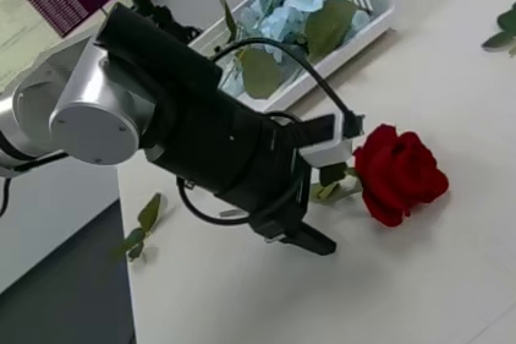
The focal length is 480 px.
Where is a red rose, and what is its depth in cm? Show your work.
Position in the image: (391, 175)
Edge pixels: (368, 136), (415, 204)
Size in pixels = sqrt((415 - 368)**2 + (204 - 136)**2) = 83 px
Actual size ~ 7.9 cm
Depth = focal length * actual size / size in pixels = 480 * 7.9 / 83 = 45.7 cm
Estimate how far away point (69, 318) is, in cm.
219.3
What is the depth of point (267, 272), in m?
0.529
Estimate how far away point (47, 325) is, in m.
2.267
